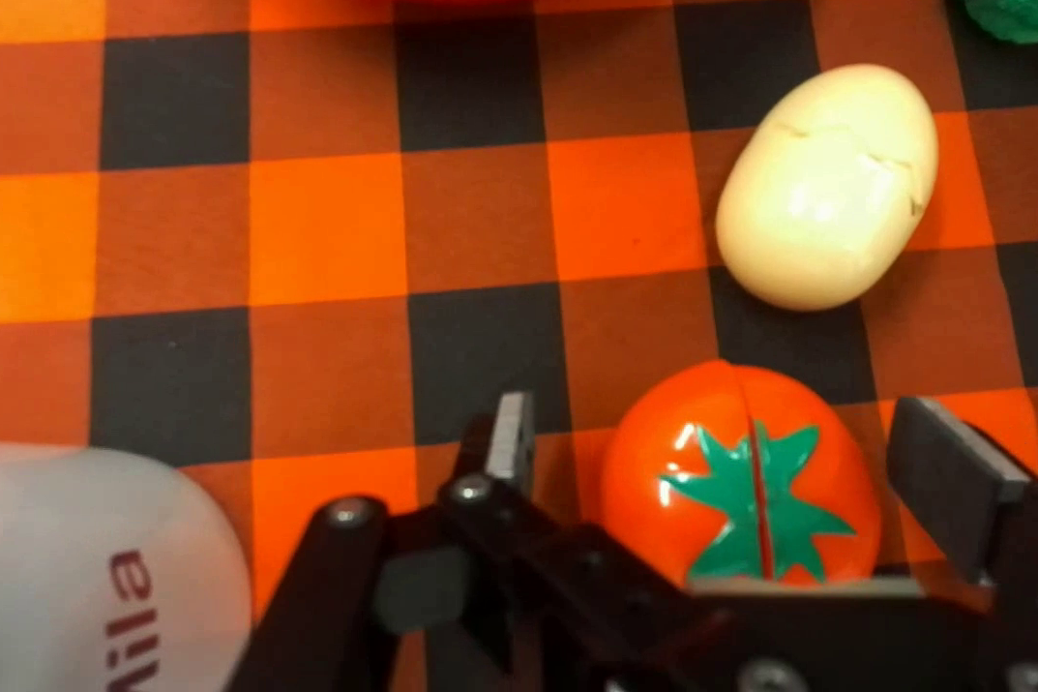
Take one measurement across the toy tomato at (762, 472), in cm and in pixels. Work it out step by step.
True span ≈ 5.3 cm
Opposite edges: (604, 473), (867, 472)
Span in pixels = √((867 − 604)² + (473 − 472)²) = 263 px
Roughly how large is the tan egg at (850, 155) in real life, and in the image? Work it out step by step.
True span ≈ 6.0 cm
Opposite edges: (762, 298), (900, 74)
Span in pixels = √((900 − 762)² + (298 − 74)²) = 263 px
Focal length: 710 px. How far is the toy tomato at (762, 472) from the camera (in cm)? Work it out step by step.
Distance = focal length × true span / span in pixels = 710 × 5.3 / 263 = 14.3 cm
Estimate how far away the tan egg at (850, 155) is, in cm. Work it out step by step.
Distance = focal length × true span / span in pixels = 710 × 6.0 / 263 = 16.2 cm
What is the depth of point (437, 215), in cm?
19.2
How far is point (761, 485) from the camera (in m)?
0.136
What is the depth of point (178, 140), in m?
0.195
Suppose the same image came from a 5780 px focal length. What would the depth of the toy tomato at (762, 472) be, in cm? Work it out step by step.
Distance = focal length × true span / span in pixels = 5780 × 5.3 / 263 = 116.5 cm
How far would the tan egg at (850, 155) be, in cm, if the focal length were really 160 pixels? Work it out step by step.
Distance = focal length × true span / span in pixels = 160 × 6.0 / 263 = 3.7 cm
